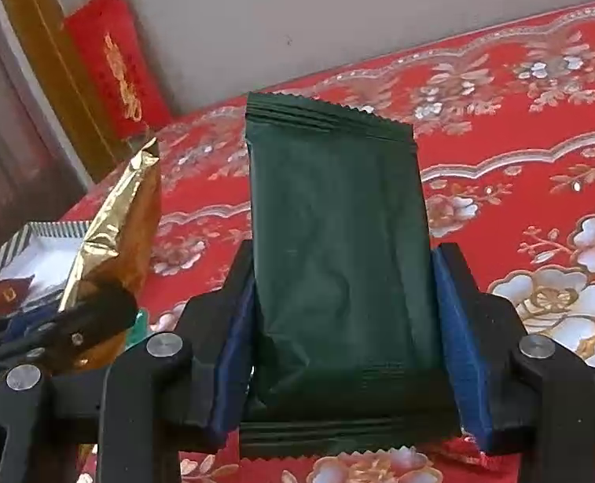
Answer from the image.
does the camera sit more than 30cm from pixel (546,282)
Return JSON. -> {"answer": false}
If you measured straight from pixel (7,252) to pixel (540,410) with a ruler, what would you get in cm? A rough figure will do. Return JSON. -> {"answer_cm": 55}
is pixel (558,168) behind pixel (54,81) depth-wise
Return JSON. -> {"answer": false}
How far from the camera would you say pixel (75,211) is in cm? A rough figure will do. Return JSON. -> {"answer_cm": 59}
